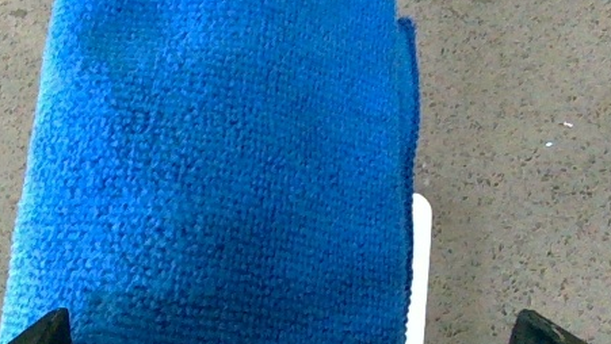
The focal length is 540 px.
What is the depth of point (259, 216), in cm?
11.1
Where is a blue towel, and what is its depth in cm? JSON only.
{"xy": [213, 220], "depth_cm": 10.7}
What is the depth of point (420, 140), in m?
0.273
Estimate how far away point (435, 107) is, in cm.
27.7
